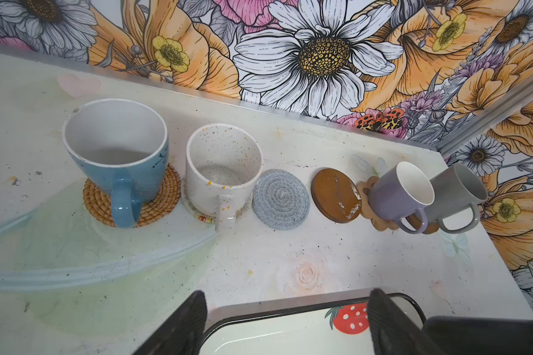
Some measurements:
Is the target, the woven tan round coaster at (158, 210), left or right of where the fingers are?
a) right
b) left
b)
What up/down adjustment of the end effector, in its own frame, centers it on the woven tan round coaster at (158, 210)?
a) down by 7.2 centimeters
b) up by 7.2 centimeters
a)
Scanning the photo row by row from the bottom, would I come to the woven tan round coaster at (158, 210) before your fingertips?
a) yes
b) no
b)
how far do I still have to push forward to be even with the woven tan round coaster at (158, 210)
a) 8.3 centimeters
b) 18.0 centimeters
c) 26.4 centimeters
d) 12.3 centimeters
b)
